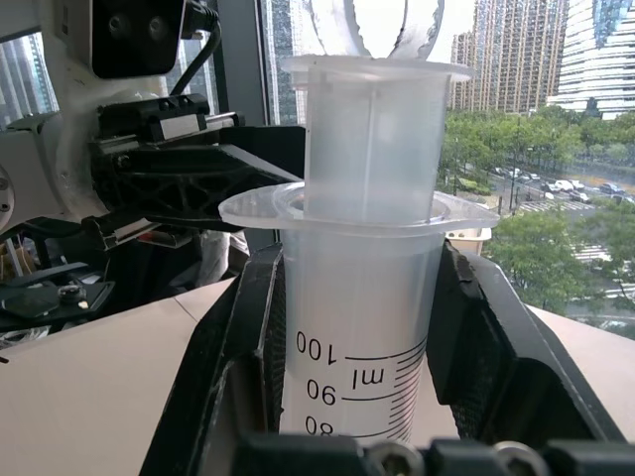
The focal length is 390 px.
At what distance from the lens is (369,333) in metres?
0.080

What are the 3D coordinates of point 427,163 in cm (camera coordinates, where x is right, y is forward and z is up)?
(2.2, 7.4, 1.4)

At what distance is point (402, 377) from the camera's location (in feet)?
0.283

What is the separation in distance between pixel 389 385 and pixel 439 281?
0.025m

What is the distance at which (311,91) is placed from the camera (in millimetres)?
74

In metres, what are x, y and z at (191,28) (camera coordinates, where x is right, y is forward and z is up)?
(-0.053, 0.172, 0.092)

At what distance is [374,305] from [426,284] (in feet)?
0.038

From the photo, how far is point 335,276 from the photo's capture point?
0.256 feet

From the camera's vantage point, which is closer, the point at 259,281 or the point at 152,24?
the point at 259,281

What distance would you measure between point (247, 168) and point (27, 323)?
3.276 ft

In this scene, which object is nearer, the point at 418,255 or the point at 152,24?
the point at 418,255

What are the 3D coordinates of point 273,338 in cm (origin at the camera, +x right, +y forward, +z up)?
(-0.7, 7.1, -1.8)

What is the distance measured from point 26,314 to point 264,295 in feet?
3.424

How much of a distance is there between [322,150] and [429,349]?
0.049m

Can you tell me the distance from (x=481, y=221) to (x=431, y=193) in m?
0.012

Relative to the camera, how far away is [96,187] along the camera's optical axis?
0.496 ft

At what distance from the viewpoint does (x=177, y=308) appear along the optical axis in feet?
1.952

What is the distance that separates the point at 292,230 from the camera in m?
0.082

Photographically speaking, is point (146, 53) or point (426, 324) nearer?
point (426, 324)

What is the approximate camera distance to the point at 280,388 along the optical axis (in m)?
0.076

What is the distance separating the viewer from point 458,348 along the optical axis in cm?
7.3
